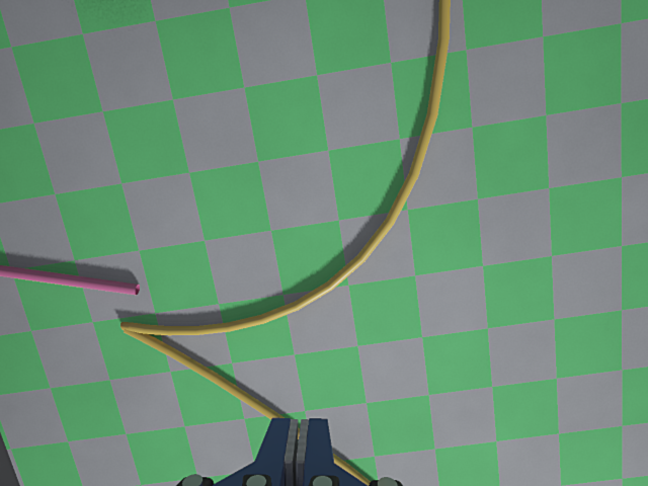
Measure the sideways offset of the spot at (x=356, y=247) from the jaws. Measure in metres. 0.022 m to the right
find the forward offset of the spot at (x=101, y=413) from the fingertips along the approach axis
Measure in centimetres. Approx. 9.2 cm
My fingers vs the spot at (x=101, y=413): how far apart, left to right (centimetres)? 11.9 cm to the left
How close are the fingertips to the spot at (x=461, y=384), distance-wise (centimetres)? Approx. 12.7 cm
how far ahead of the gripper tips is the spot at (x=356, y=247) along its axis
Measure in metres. Approx. 0.092 m
